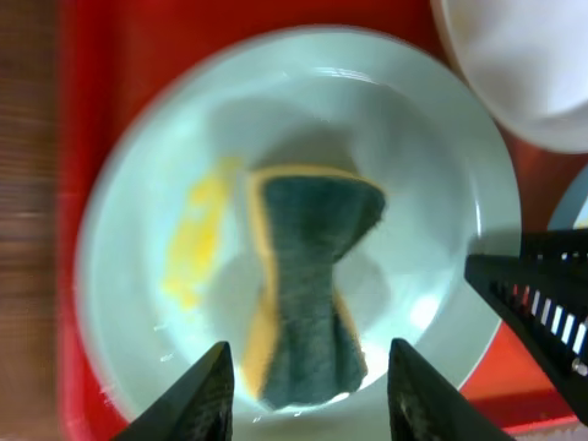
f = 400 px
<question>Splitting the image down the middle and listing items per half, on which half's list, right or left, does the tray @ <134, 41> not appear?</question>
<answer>Right.</answer>
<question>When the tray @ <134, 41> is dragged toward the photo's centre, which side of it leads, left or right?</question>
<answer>Right.</answer>
